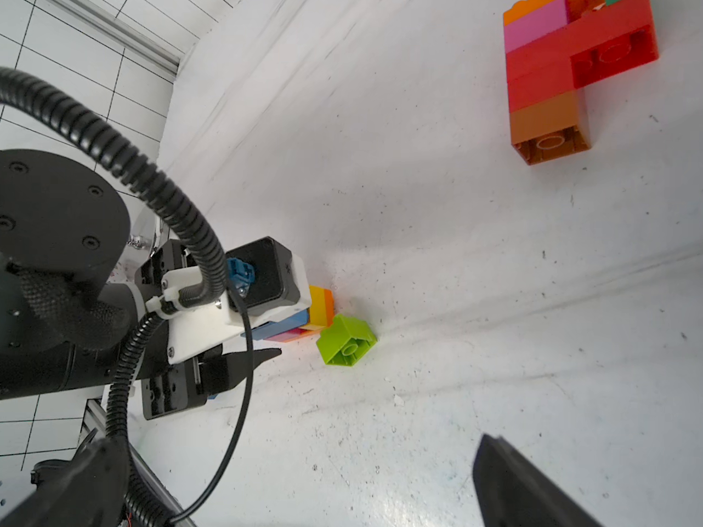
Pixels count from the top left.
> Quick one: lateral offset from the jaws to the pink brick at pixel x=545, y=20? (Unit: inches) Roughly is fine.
right by 5
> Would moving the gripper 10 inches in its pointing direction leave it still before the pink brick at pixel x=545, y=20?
No.
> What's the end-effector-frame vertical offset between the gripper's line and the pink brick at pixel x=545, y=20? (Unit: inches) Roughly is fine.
up by 4
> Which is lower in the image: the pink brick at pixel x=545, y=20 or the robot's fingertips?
The robot's fingertips.
